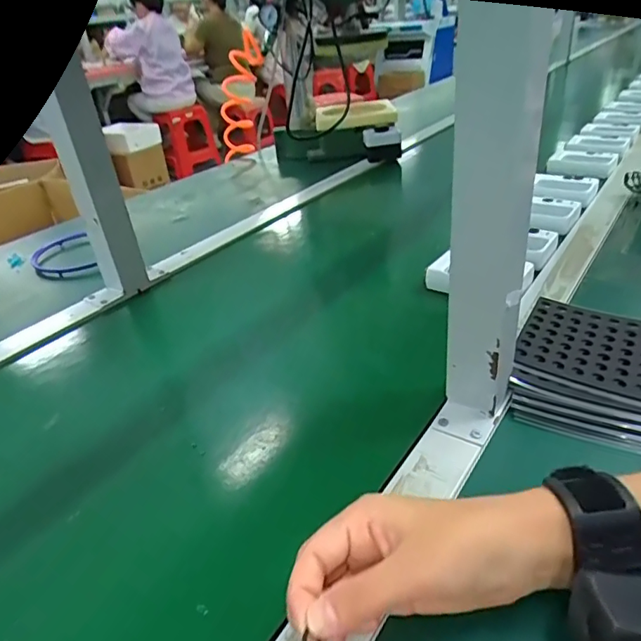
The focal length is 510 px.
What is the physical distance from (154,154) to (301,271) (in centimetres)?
135.5

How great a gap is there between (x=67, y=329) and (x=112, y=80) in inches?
74.20

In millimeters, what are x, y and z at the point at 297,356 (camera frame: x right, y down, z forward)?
(-54, 86, 1211)

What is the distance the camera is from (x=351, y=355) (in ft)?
3.908

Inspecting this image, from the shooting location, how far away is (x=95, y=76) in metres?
2.043

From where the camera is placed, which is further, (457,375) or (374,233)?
(374,233)

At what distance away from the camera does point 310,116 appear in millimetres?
890

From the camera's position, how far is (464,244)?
32.6 cm

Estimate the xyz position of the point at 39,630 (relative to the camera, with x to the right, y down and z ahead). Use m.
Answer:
(-0.362, 0.399, 0.656)

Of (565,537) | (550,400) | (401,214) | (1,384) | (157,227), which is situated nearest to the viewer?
(565,537)

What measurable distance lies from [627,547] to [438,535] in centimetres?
9.0

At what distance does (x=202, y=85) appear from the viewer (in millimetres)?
2152

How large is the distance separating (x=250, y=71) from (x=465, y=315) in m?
0.685

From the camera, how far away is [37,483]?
0.694 meters

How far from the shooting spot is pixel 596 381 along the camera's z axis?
1.232 feet

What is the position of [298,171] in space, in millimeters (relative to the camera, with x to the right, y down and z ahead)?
(-42, -281, 957)

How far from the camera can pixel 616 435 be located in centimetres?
34.8

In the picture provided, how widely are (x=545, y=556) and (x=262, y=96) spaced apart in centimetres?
82.7

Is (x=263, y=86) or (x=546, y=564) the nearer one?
(x=546, y=564)

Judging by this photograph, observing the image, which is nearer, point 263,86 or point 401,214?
point 263,86

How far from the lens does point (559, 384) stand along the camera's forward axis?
1.234 feet

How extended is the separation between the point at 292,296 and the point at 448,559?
932 mm

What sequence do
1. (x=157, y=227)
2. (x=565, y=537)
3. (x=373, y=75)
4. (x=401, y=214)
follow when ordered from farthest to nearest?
(x=373, y=75) > (x=401, y=214) > (x=157, y=227) > (x=565, y=537)
